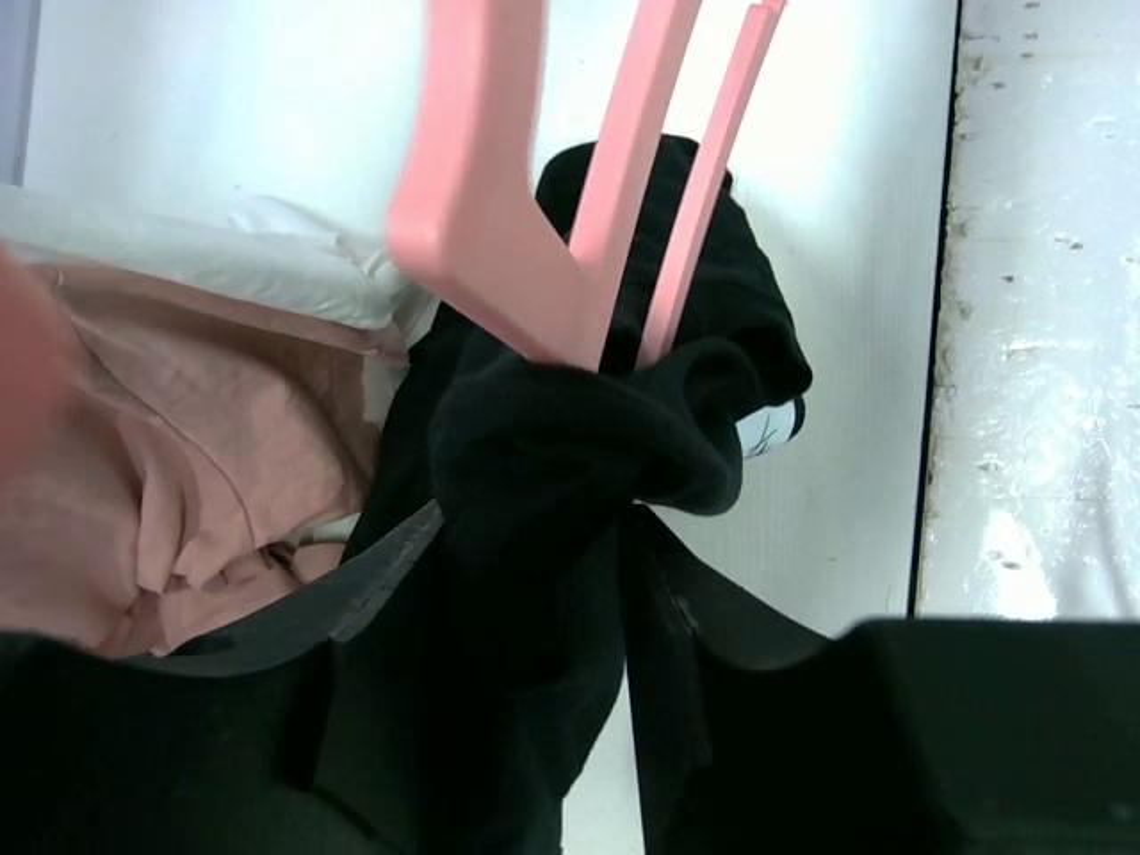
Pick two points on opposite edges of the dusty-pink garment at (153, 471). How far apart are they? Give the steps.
Real span: about 16.3 cm
Edges: (46, 448), (349, 514)
Span in pixels = sqrt((349 - 46)^2 + (514 - 448)^2) = 310 px
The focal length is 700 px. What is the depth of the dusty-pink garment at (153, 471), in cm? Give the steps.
Distance from the camera = focal length * real span / span in pixels = 700 * 16.3 / 310 = 36.8 cm
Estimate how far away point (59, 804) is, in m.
0.041
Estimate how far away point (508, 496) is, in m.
0.123
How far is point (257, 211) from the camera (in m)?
0.479
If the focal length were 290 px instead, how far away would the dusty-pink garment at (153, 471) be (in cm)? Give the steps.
Distance from the camera = focal length * real span / span in pixels = 290 * 16.3 / 310 = 15.2 cm
